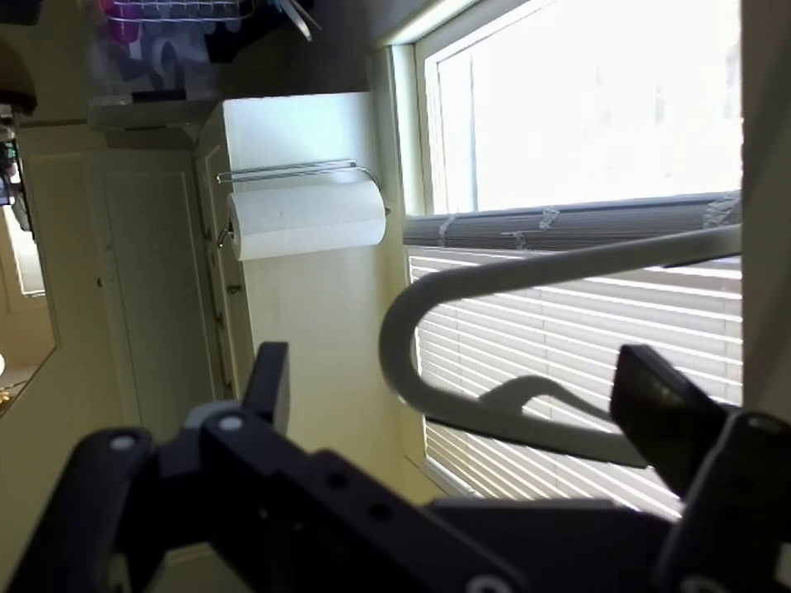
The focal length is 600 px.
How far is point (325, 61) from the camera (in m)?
1.53
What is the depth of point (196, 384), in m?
2.15
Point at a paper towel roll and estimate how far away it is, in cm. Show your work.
Pixel: (292, 221)
Edges: (232, 227), (384, 210)
Size in pixels = √((384 − 232)² + (227 − 210)²) = 153 px
Physical size ≈ 30.1 cm
Depth = focal length × physical size / size in pixels = 600 × 30.1 / 153 = 118.0 cm
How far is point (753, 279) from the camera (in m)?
0.19
